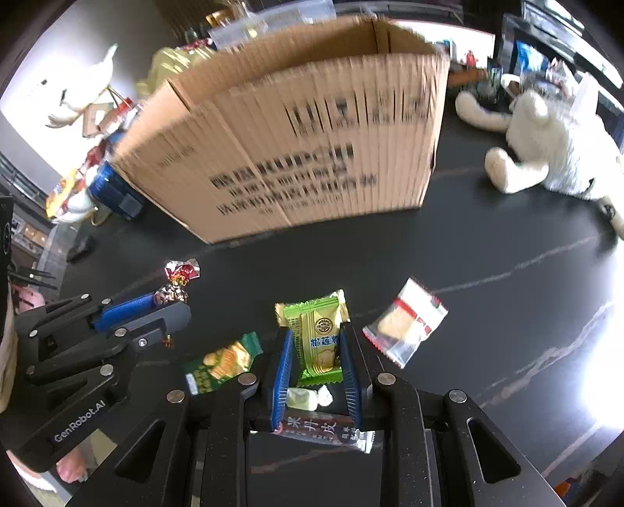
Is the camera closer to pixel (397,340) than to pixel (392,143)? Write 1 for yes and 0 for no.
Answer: 0
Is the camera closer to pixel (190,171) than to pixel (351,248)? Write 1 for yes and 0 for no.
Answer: 1
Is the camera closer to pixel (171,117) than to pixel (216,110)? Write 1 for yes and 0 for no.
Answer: 0
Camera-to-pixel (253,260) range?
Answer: Roughly 9.1 in
